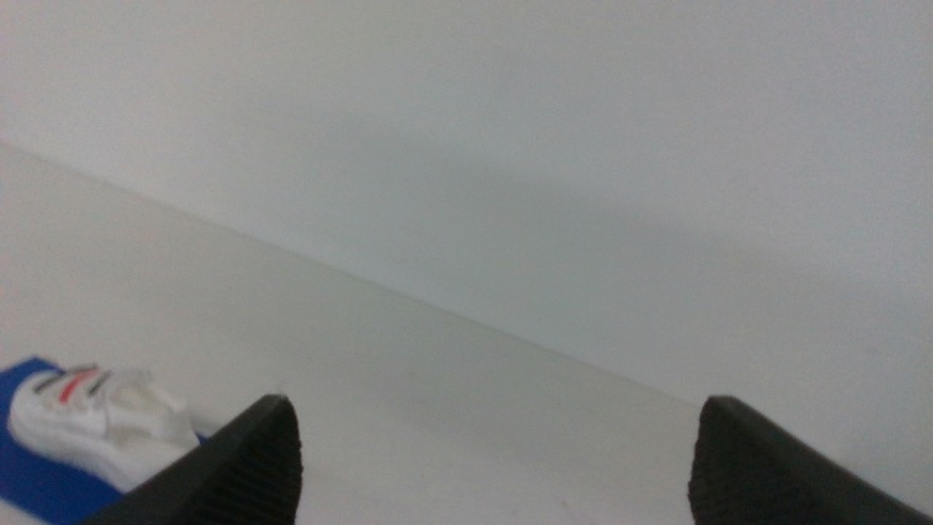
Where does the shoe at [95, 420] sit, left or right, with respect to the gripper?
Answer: I'd say left.
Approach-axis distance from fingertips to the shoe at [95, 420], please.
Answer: 193 mm along the approach axis.
